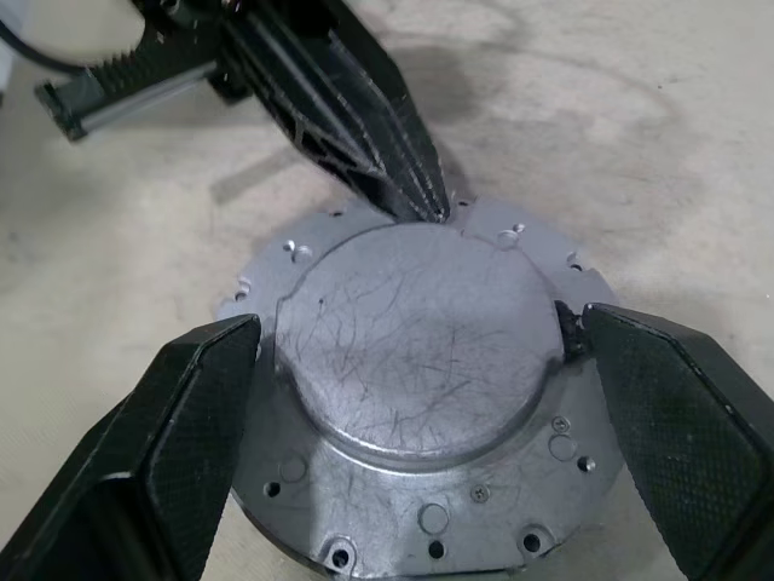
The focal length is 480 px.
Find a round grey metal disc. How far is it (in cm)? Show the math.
Position in the image: (420, 338)
Opposite edges: (305, 404), (541, 278)
Size in pixels = sqrt((541 - 305)^2 + (404 - 278)^2) = 268 px
Real size: about 5.7 cm
Depth = focal length * real size / size in pixels = 480 * 5.7 / 268 = 10.2 cm
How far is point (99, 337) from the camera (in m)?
0.17
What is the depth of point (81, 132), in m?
0.12
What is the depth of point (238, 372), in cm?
9.0
